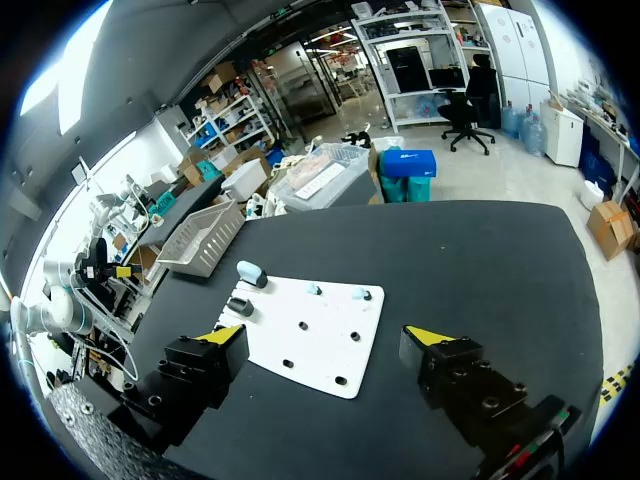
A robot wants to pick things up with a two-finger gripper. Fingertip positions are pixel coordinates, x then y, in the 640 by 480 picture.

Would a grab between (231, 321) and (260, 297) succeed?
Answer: Yes

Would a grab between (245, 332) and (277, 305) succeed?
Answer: No

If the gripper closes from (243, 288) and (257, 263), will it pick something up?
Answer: Yes

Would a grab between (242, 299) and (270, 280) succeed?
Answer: No

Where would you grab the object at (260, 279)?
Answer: [[239, 283], [266, 266]]

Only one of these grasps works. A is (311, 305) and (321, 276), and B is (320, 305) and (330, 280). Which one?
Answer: A

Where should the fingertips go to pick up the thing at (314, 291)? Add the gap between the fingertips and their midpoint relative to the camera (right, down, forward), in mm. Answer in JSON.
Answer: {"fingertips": [[305, 287], [326, 293]], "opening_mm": 41, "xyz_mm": [-14, 62, 327]}

